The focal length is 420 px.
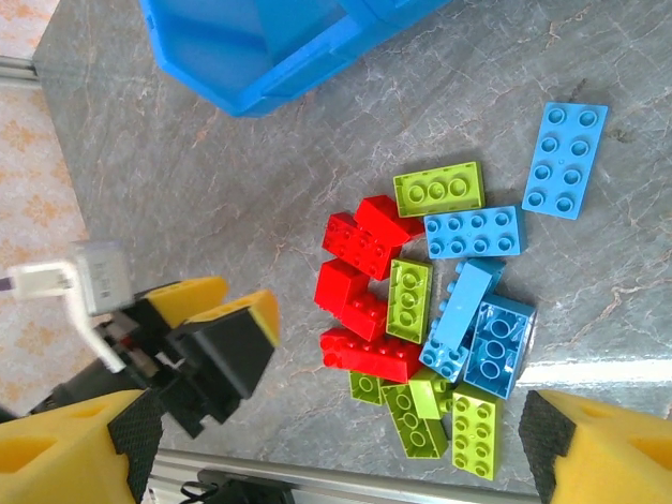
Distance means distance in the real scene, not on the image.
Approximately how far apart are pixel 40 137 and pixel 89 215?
0.217 meters

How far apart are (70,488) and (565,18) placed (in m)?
0.302

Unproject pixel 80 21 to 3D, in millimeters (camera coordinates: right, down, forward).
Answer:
(-363, -327, 589)

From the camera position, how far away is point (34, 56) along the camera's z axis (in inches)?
28.06

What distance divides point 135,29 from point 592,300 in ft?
1.857

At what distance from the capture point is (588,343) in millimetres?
267

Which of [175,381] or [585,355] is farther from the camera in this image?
[585,355]

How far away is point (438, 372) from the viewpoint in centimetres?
31.4

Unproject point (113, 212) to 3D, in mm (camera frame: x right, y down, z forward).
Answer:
(-341, -60, 639)

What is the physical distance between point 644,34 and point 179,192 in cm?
46.7

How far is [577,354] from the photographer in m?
0.273

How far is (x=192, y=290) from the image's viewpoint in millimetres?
336

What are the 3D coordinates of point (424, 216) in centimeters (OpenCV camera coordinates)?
(6.5, -2.6, 30.7)

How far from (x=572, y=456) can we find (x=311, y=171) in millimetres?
332

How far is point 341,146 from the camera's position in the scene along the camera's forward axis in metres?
0.356

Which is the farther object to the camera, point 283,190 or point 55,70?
point 55,70

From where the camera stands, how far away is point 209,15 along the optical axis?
0.337 metres

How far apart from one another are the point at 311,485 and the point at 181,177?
0.390 metres

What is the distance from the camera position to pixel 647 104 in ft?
0.739

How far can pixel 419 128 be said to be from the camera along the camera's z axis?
0.309m

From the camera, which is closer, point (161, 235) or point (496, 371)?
point (496, 371)

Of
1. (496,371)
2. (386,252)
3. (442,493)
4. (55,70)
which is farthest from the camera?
(55,70)

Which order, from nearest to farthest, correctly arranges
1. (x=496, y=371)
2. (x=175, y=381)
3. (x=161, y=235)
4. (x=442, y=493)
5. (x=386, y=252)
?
(x=175, y=381) < (x=496, y=371) < (x=386, y=252) < (x=442, y=493) < (x=161, y=235)
